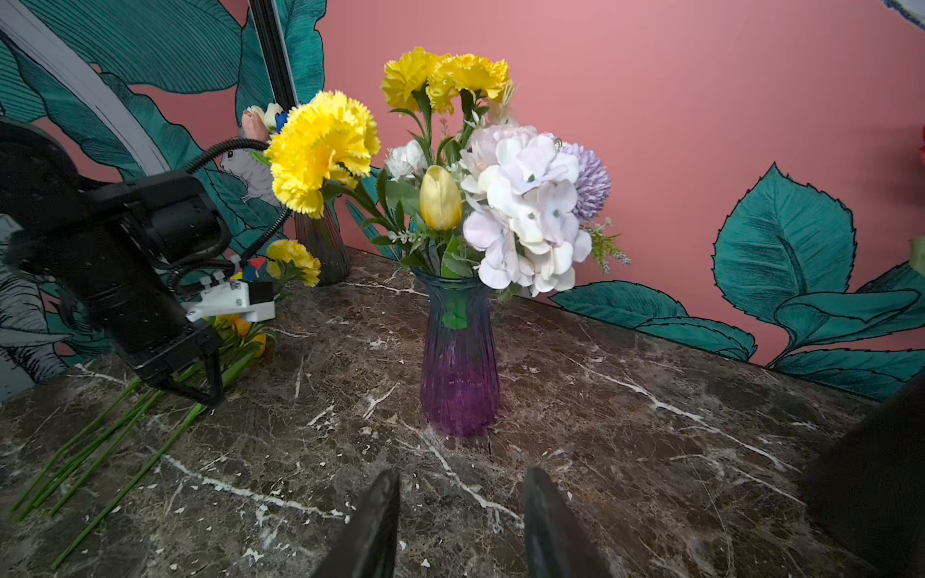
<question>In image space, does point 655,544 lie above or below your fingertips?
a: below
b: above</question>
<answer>a</answer>
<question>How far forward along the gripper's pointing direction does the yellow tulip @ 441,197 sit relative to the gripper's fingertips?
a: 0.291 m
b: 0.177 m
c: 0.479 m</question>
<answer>b</answer>
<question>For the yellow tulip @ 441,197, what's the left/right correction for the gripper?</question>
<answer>0.014 m left</answer>
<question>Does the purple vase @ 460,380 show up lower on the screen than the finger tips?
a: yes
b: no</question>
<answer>b</answer>
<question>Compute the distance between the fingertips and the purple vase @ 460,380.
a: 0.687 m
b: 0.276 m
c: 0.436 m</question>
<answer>b</answer>
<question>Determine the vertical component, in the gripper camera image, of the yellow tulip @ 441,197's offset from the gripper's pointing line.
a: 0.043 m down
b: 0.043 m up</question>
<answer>b</answer>
